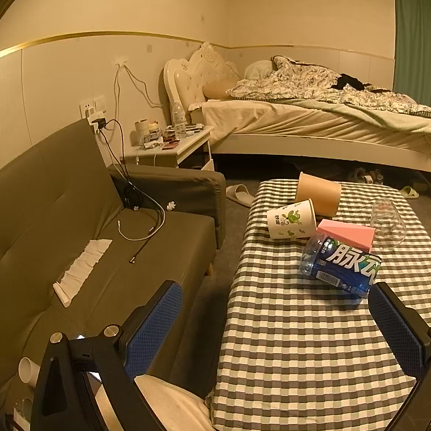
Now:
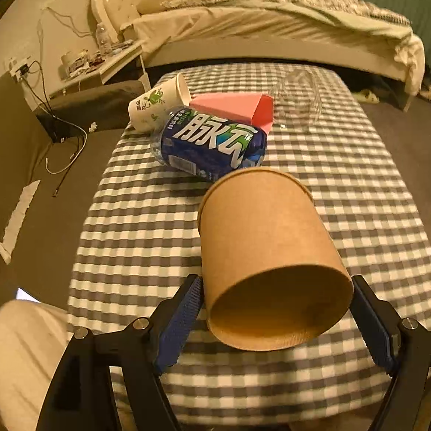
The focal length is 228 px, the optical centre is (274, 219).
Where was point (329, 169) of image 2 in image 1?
[410, 279]
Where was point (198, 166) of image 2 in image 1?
[341, 281]
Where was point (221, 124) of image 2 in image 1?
[358, 254]
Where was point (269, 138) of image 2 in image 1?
hidden
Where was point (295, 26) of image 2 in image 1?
[347, 128]
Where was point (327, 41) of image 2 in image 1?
[374, 142]
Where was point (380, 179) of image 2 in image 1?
out of view
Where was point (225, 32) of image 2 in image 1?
[287, 130]
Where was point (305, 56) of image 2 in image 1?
[356, 157]
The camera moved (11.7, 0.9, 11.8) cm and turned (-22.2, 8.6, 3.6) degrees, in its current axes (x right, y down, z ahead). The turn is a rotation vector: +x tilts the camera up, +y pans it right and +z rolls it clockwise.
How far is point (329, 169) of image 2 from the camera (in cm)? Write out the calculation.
In image 1: (410, 279)
Lens distortion: too large to triangulate
Depth by eye ≈ 25.7 cm
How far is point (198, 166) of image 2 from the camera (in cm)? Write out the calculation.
In image 1: (341, 281)
Lens distortion: too large to triangulate
Depth by eye ≈ 19.6 cm
